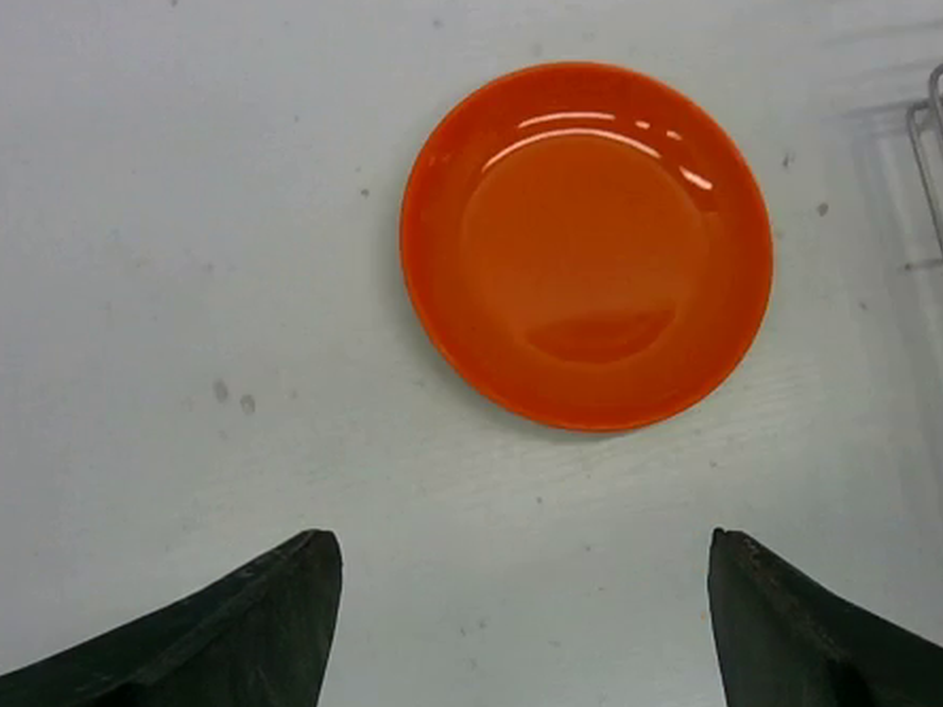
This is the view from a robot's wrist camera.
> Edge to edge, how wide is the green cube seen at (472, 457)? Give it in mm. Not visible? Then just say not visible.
not visible
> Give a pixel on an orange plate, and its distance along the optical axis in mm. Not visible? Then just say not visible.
(589, 245), 346 mm
